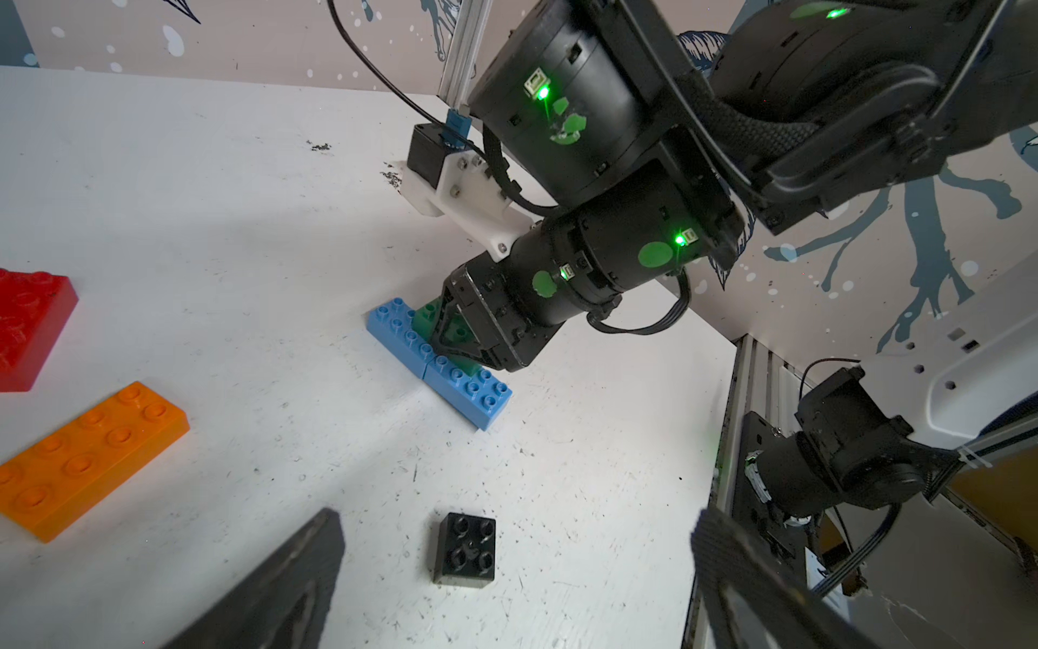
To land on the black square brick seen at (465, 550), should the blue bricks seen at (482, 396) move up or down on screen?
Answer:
down
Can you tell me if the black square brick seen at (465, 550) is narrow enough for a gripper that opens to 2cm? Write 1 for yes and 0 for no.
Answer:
0
